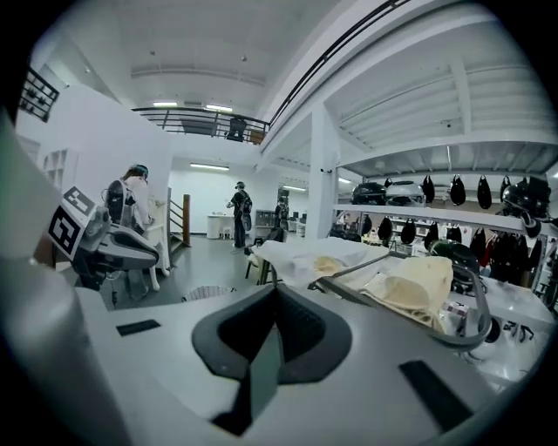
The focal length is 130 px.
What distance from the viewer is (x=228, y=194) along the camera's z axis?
14.650 feet

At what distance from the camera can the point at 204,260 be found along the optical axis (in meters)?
2.29

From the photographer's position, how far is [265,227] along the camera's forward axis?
508.4 centimetres

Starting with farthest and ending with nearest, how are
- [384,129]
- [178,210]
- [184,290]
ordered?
[178,210] > [384,129] > [184,290]

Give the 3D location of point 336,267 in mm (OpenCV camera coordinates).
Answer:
(156, 137, 345)

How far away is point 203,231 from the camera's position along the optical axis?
4195mm

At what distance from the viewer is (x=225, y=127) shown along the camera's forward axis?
3373mm

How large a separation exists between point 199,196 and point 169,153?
9.158 ft

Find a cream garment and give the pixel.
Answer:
(418,281)

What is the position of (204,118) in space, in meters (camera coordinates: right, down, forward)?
(-2.228, -2.976, 2.993)

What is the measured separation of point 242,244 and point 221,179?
8.153ft

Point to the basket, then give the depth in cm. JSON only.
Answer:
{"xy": [207, 293], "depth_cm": 99.7}

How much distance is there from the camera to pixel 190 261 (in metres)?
2.13

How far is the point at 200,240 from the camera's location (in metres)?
3.60

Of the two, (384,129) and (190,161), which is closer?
(384,129)

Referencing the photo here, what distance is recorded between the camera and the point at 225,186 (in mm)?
4402

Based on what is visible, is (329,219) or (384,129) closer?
(329,219)

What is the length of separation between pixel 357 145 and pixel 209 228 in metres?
4.55

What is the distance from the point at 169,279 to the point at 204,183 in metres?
3.53
